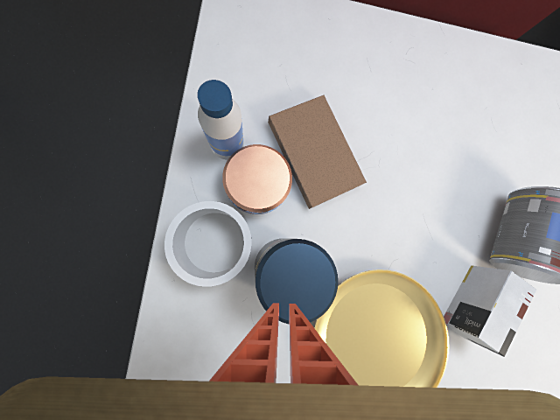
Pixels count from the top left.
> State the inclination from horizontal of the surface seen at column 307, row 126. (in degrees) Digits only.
0
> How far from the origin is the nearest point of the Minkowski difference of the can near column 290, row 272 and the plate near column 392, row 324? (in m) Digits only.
0.028
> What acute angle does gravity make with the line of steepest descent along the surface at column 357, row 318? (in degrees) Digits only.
90
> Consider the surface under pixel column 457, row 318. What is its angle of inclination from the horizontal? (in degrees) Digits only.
90
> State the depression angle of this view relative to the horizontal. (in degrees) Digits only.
81
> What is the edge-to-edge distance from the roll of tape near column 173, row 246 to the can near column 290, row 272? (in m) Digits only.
0.010
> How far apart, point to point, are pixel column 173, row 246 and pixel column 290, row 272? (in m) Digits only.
0.136
